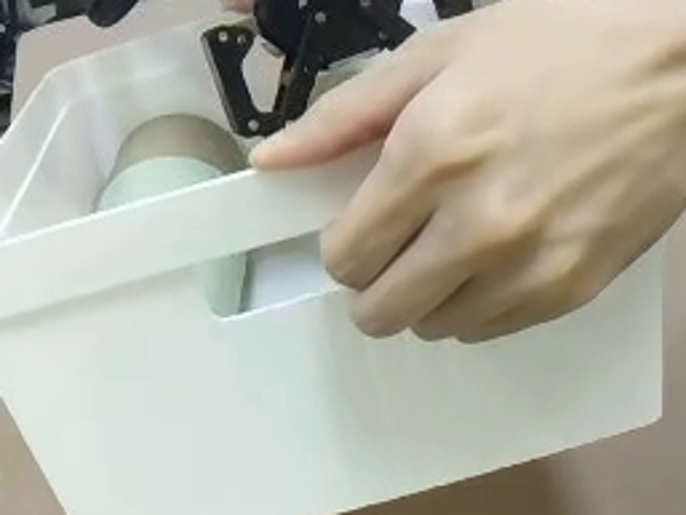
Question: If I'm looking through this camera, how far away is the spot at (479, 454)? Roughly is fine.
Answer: Around 42cm.

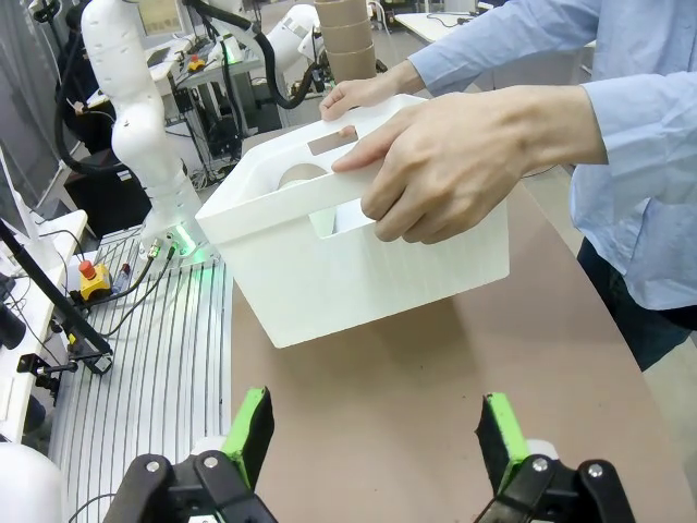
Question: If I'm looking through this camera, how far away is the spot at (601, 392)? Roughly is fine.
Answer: Around 45cm.

